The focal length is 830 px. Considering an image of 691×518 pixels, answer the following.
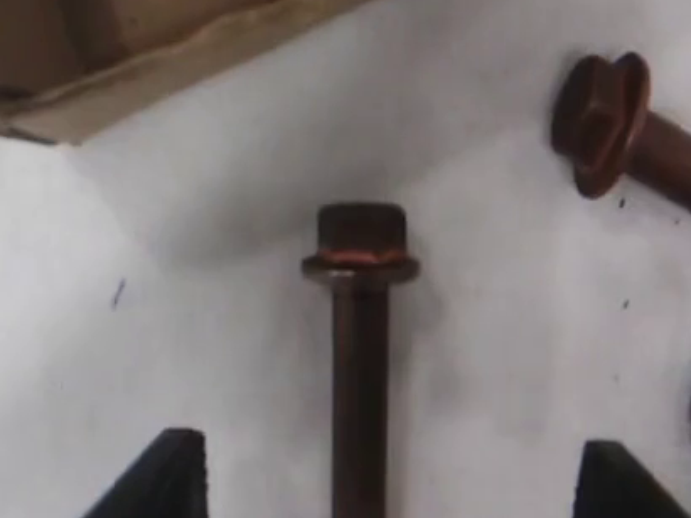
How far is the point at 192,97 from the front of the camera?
0.145 metres

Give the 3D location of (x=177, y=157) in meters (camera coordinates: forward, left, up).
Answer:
(0.147, 0.029, 0.018)

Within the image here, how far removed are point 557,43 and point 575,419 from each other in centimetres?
6.9

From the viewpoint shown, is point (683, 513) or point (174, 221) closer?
point (683, 513)

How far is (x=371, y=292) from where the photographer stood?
0.133 meters

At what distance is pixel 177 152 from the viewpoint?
146 millimetres

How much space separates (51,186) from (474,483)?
0.093 meters

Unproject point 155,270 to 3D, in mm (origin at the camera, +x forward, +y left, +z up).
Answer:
(149, 33, -2)

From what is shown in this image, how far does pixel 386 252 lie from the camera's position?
12.9 centimetres

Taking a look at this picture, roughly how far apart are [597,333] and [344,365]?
0.050 metres

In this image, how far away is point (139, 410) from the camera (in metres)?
0.152

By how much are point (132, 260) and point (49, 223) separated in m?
0.015

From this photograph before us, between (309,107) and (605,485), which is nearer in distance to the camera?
(605,485)

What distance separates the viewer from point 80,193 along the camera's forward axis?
14.7 centimetres

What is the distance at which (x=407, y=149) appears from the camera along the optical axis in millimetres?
148

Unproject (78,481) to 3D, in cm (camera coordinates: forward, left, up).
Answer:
(15.2, 4.7, -4.0)

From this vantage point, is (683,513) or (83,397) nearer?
(683,513)

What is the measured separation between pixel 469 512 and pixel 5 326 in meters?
0.090

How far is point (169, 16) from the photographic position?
141 millimetres

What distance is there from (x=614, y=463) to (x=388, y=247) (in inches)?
1.80

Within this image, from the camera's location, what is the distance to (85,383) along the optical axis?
5.93 inches
